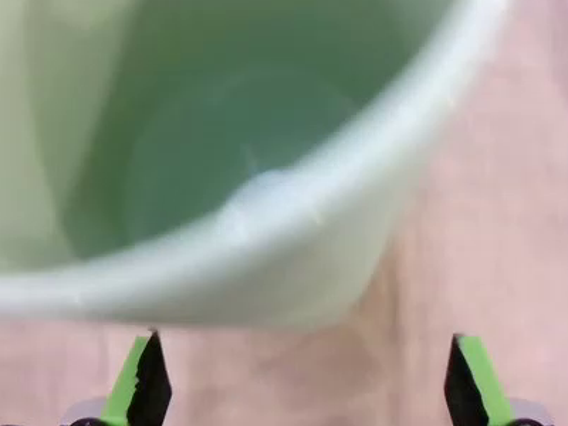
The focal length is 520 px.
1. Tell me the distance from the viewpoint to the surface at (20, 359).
About 19.3 centimeters
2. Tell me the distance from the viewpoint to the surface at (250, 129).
About 20.7 centimeters
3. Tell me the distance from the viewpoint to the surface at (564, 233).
About 17.7 centimeters
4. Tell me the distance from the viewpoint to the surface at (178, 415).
About 18.5 centimeters
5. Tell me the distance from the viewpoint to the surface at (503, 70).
About 20.3 centimeters
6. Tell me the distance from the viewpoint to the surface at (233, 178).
About 20.2 centimeters
